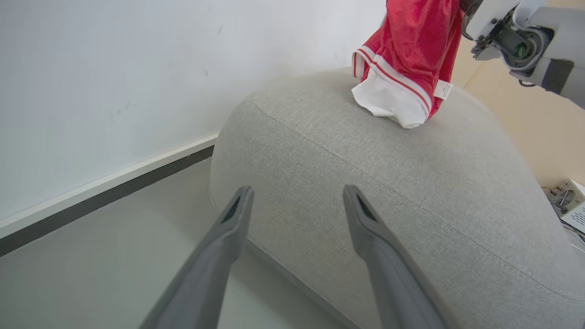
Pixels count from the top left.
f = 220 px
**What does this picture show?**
It shows a gripper's view of a red and white cloth item on a rounded grey seat, with another robotic arm beside the cloth.

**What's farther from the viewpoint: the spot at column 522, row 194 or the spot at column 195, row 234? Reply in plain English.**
Of the spot at column 522, row 194 and the spot at column 195, row 234, the one with the larger depth is the spot at column 195, row 234.

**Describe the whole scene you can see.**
A large grey upholstered seat stands on a grey floor beside a pale wall. On top of it is a red cloth item with white trim, with part of a robotic arm next to it at the upper right. Two dark gripper fingers reach up from the bottom of the view.

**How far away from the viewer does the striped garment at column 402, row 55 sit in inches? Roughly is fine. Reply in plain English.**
In this image, the depth of the striped garment at column 402, row 55 is roughly 11 in.

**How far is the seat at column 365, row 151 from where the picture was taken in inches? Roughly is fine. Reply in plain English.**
The distance from the camera to the seat at column 365, row 151 is 11 in.

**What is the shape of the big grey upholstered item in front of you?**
Rounded, with curved sides

